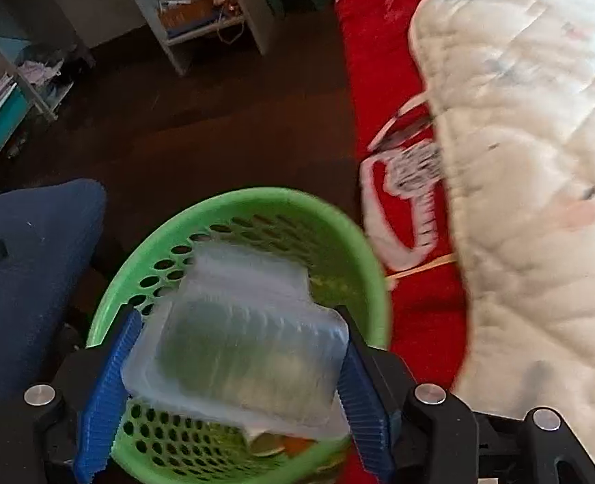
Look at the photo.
Operator: I need to know which of the spot at column 61, row 117 and the spot at column 259, row 12 is farther from the camera.
Robot: My answer is the spot at column 61, row 117.
Operator: Given the spot at column 132, row 469 and the spot at column 265, row 31, return the one farther from the camera.
Robot: Looks like the spot at column 265, row 31.
Operator: distance the spot at column 330, row 56 and the spot at column 61, row 117
Robot: Straight line: 1.30 meters.
Operator: depth from camera for the spot at column 264, row 122
Robot: Roughly 1.19 meters from the viewpoint.
Operator: How far is the spot at column 264, row 122 from the spot at column 132, row 469?
Robot: roughly 1.06 meters
Operator: what is distance of the spot at column 227, row 143 to the camera
Robot: I'd say 1.19 meters.
